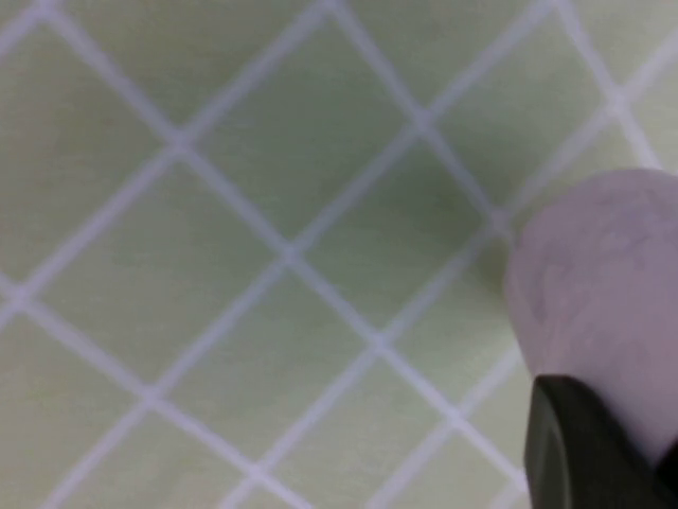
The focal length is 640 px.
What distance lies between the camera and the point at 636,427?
0.096 metres

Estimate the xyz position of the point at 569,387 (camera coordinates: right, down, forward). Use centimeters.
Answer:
(3.8, 2.1, 10.7)

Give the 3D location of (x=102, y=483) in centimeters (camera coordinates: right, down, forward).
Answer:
(-7.3, 6.9, 20.0)

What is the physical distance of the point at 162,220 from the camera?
19.1 centimetres

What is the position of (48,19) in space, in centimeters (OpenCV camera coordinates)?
(-7.8, -6.4, 17.3)

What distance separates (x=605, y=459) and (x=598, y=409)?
0.051ft

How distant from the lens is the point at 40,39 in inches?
6.82

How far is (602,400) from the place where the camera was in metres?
0.104

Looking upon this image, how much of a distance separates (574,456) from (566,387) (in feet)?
0.072

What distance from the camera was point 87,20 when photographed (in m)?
0.176

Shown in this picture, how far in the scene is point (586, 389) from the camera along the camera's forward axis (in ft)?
0.352

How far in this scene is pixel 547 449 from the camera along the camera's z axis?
10.3cm

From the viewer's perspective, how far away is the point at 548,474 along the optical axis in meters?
0.103

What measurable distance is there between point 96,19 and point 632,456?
166 mm

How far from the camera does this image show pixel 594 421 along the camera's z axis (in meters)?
0.095
